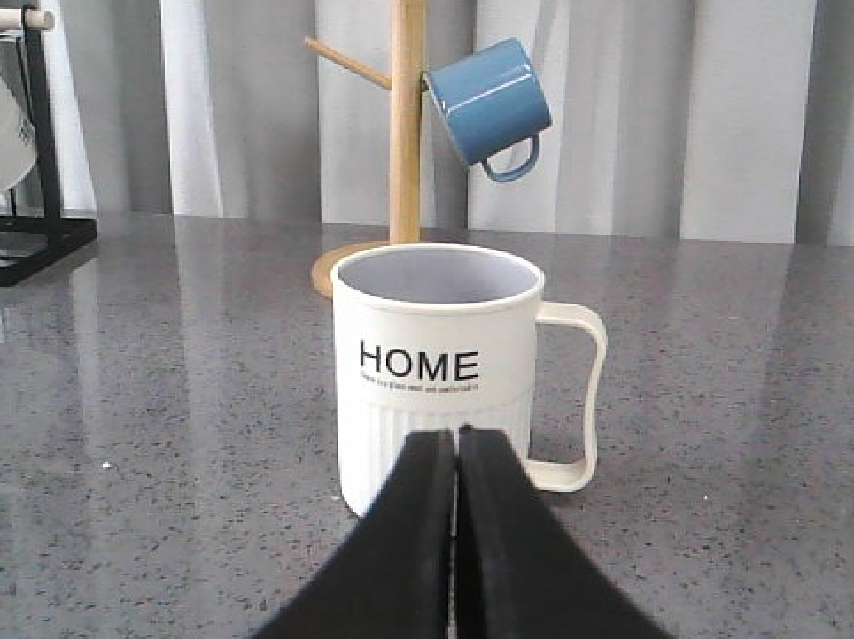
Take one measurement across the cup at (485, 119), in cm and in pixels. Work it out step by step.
True size ≈ 6.6 cm
Edge pixels: (450, 134), (542, 96)
Apparent size = √((542 - 450)² + (134 - 96)²) = 100 px
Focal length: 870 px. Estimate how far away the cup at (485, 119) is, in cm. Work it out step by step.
Distance = focal length · true size / apparent size = 870 · 6.6 / 100 = 57.4 cm
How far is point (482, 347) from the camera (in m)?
0.31
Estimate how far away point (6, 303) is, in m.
0.56
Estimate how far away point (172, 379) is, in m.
0.46
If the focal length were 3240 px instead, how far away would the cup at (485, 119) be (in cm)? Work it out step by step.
Distance = focal length · true size / apparent size = 3240 · 6.6 / 100 = 213.8 cm
